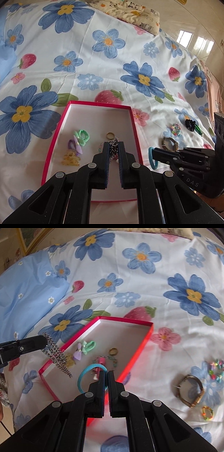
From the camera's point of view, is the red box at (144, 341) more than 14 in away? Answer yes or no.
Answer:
no
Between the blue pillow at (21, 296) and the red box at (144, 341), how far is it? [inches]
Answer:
~33.9 in
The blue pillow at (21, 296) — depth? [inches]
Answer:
~20.8 in
